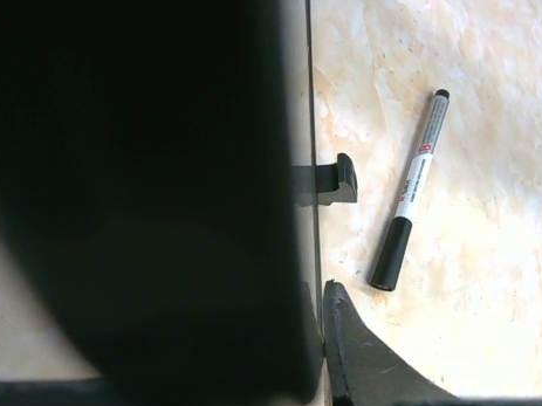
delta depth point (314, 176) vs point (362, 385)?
Approximately 14.7 centimetres.
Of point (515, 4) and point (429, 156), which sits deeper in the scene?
Point (515, 4).
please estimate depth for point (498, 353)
Approximately 29.3 centimetres.
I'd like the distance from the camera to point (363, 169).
Approximately 26.8 centimetres.
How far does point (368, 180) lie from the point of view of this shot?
Approximately 26.8 centimetres.
